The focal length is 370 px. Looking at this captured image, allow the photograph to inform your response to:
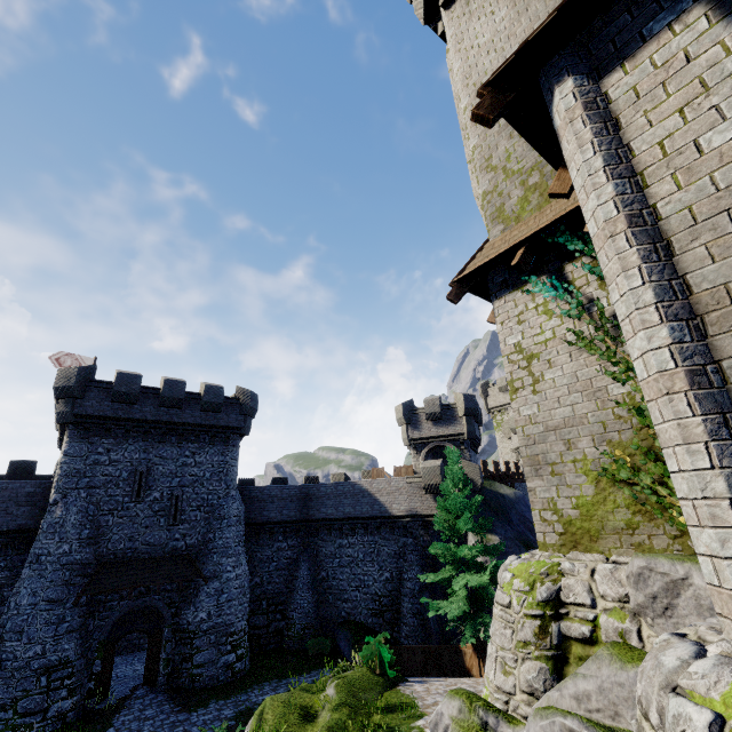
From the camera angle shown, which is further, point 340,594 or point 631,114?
point 340,594

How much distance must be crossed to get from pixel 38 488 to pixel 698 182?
29628 mm

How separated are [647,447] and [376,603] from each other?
24.8m

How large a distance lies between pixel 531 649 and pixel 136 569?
22.4 m

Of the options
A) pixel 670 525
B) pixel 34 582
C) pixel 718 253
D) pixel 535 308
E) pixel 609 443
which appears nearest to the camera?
pixel 718 253

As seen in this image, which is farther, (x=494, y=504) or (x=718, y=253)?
(x=494, y=504)

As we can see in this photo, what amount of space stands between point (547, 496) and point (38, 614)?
23394 millimetres

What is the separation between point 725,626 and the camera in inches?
96.9

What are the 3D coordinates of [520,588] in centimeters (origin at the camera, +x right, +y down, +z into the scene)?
(245, 351, 578)

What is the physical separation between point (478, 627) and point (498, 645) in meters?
12.9

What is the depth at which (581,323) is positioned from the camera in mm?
6531

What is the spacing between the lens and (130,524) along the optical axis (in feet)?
69.2

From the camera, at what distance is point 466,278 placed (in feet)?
26.9

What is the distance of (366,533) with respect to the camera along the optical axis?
26453 mm

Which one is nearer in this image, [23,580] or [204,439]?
[23,580]

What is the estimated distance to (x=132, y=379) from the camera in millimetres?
22516

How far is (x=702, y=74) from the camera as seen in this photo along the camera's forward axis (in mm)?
3182

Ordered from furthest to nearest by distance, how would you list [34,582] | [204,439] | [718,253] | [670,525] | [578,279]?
[204,439] > [34,582] > [578,279] > [670,525] > [718,253]

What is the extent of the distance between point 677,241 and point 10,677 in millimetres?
26807

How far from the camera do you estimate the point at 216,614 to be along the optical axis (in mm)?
21406

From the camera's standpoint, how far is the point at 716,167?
2.99 m

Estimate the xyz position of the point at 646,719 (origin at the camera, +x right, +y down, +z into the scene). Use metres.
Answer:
(1.83, 2.30, 2.38)

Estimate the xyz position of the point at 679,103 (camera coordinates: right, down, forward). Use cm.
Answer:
(281, -235, 328)
